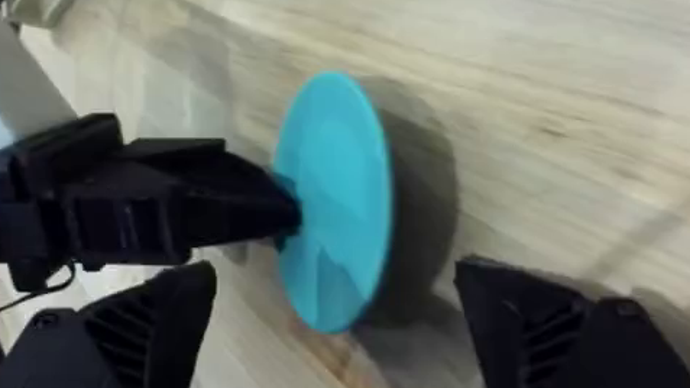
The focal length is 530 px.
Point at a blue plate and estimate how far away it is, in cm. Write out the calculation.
Pixel: (333, 171)
Edge pixels: (329, 72), (341, 330)
Span in the image = sqrt((341 - 329)^2 + (330 - 72)^2) = 258 px
Physical span ≈ 11.0 cm
Depth = focal length * physical span / span in the image = 530 * 11.0 / 258 = 22.6 cm
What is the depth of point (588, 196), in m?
0.178
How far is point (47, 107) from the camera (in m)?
0.264
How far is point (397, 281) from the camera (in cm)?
23.6
